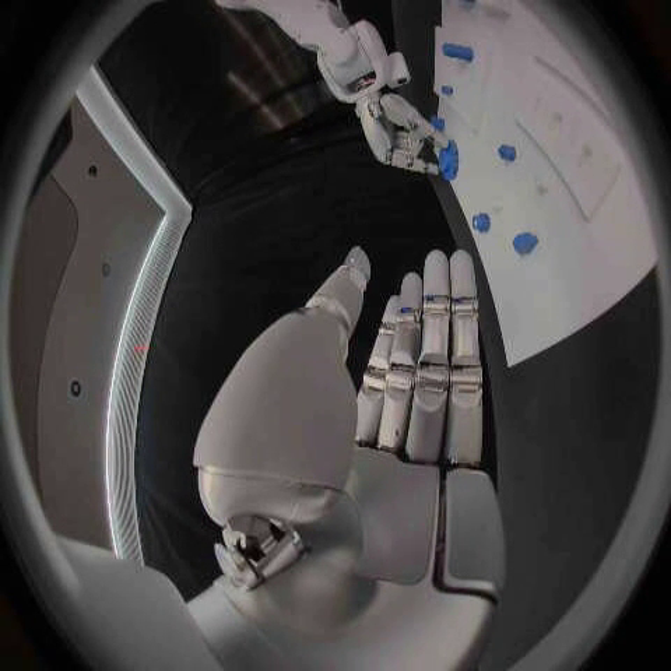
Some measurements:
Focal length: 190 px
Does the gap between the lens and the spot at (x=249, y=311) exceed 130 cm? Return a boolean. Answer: false
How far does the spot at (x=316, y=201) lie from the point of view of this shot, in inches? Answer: 36.9
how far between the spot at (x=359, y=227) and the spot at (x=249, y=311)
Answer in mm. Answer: 596
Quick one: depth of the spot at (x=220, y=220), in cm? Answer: 111.6
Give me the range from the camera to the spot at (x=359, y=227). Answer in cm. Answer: 82.2
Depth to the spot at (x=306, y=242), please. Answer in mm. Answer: 856
